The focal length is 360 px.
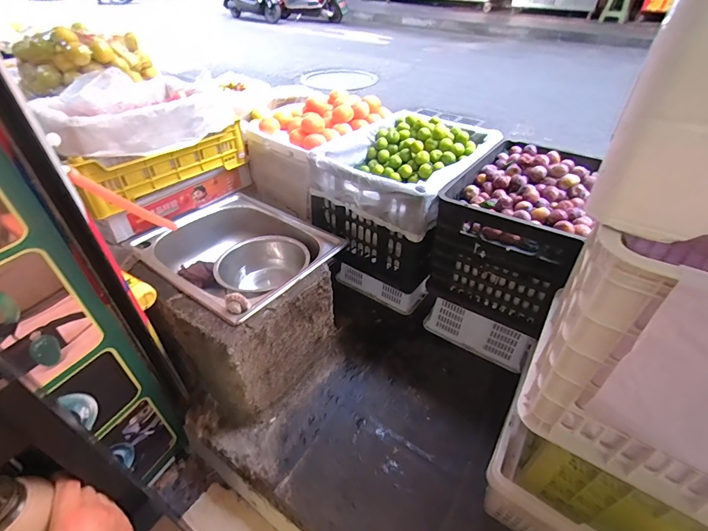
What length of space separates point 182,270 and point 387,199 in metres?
0.590

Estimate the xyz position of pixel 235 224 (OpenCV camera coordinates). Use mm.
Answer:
(-367, -128, 1108)

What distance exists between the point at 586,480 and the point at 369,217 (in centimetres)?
66.1

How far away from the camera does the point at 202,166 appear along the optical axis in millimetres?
1053

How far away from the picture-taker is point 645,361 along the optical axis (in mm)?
343

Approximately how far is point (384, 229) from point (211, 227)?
56.0cm

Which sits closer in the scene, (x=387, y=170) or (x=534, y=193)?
(x=534, y=193)

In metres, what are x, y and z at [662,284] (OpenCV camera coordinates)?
(0.266, 0.016, 0.309)

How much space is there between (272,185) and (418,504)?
0.979 meters

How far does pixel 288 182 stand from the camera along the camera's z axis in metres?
1.125

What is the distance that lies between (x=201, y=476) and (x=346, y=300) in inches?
23.37

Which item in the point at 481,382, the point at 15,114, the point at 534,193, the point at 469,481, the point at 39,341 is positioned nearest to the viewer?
the point at 15,114

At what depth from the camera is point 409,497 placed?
0.743 m

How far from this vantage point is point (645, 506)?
1.639ft

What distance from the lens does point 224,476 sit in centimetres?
88.5

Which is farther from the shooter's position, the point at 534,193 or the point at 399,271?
the point at 399,271

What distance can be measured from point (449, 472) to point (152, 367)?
0.668m

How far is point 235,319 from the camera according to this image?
0.702m

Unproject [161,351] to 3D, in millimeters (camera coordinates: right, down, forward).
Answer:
(-405, 181, 757)

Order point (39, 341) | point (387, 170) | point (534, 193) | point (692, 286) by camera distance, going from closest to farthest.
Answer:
point (692, 286)
point (39, 341)
point (534, 193)
point (387, 170)

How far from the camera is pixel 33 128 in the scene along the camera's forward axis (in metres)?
0.449

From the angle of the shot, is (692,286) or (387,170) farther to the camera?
(387,170)

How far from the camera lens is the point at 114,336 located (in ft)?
2.113
